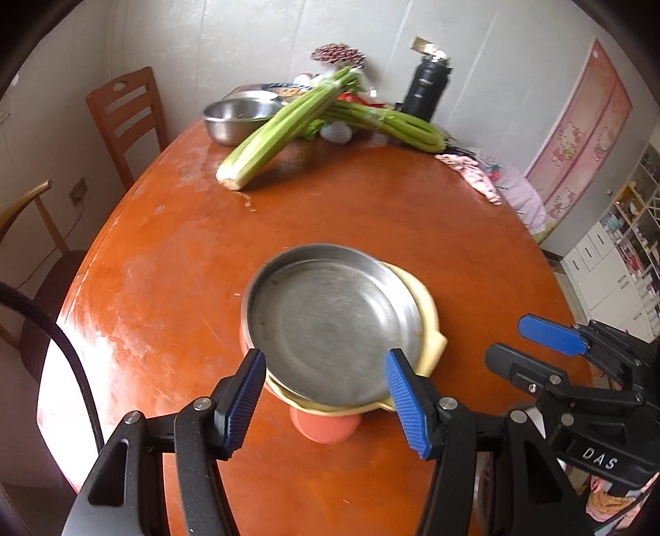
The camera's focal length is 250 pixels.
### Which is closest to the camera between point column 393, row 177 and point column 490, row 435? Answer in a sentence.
Of point column 393, row 177 and point column 490, row 435, nearest the camera position is point column 490, row 435.

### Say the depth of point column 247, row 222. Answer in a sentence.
The range from the camera to point column 247, row 222 is 28.3 cm.

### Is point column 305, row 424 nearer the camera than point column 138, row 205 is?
yep

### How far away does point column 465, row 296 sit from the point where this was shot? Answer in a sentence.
Point column 465, row 296 has a depth from the camera of 29.2 cm.

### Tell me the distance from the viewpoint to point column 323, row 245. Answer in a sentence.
From the lens, point column 323, row 245 is about 21.6 cm away.

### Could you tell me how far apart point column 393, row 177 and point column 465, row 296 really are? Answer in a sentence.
The distance separating point column 393, row 177 and point column 465, row 296 is roughly 26.0 cm.

